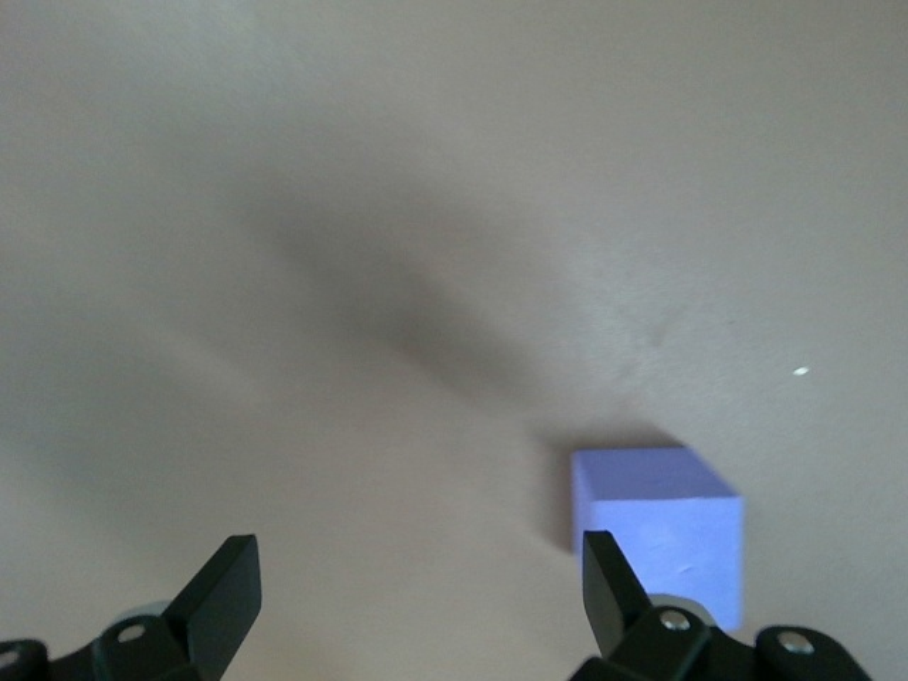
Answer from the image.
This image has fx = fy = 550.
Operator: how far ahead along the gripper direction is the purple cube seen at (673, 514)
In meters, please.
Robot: 0.059
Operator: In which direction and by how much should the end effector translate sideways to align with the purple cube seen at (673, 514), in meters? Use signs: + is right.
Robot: 0.100
